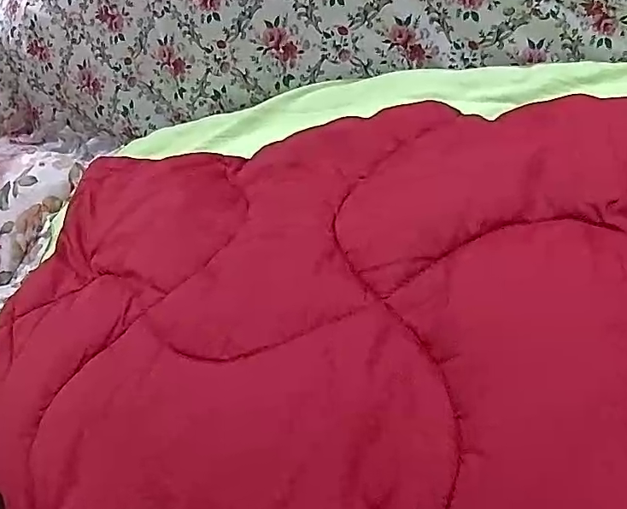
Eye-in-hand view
depth margin pixel (68, 32) over pixel (529, 493)	511 mm.
depth margin pixel (26, 489) over pixel (608, 283)	41 mm.
depth margin pixel (83, 342) over pixel (608, 442)	132 mm.
direct distance pixel (83, 342)–pixel (529, 493)	230 mm.
camera depth of pixel (37, 53)	678 mm.
line length pixel (68, 32) to pixel (37, 53)	78 mm.
straight-line distance pixel (26, 489) to pixel (608, 442)	252 mm.
